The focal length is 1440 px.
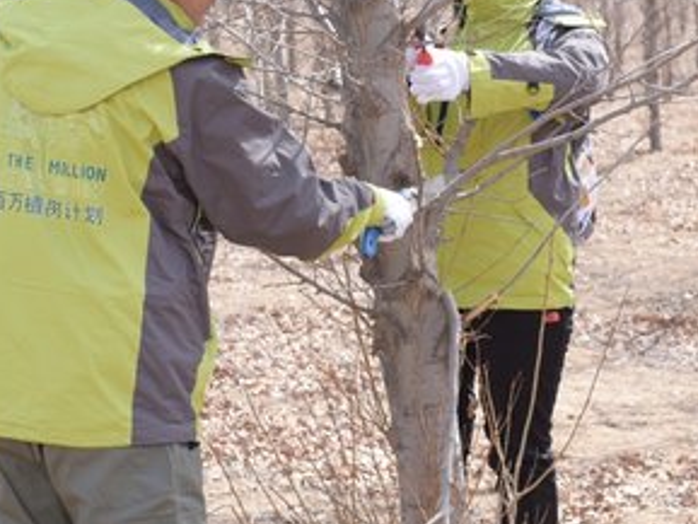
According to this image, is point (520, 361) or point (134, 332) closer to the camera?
point (134, 332)

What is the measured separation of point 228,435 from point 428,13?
149 inches

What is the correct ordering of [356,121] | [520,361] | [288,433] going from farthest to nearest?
1. [288,433]
2. [520,361]
3. [356,121]

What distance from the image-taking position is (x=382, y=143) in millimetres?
2686

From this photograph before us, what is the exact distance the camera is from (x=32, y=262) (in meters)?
2.28

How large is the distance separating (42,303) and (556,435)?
14.4ft

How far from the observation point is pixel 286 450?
5373 mm

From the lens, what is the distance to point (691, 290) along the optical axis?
10634mm

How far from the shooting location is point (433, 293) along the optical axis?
276 cm

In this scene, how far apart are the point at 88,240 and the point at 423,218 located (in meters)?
0.67

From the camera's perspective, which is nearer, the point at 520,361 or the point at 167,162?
the point at 167,162

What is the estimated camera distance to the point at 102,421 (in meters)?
2.26

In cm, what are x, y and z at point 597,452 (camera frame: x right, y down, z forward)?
(107, 82, 613)

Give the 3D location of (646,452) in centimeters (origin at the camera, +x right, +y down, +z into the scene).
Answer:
(127, 82, 612)

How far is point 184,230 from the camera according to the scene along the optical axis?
233 cm

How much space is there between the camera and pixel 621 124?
21.7m

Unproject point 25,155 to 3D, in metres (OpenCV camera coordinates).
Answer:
(-0.50, -0.16, 2.26)

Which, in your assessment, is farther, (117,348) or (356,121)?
(356,121)

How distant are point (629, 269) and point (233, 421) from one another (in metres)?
5.78

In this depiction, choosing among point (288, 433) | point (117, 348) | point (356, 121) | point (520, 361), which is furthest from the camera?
point (288, 433)

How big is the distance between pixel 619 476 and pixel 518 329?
99.6 inches

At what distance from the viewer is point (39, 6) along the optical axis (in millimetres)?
2270

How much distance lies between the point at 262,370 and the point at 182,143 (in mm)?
5473
